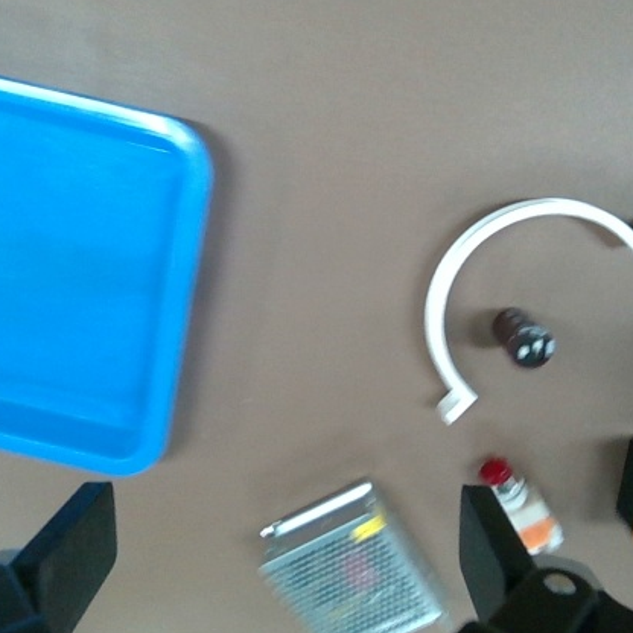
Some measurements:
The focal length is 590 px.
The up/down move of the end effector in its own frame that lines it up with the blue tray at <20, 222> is 91 mm up.
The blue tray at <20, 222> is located 350 mm from the end effector's fingertips.
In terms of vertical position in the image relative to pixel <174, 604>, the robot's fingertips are further up.
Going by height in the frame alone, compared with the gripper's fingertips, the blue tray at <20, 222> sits higher.
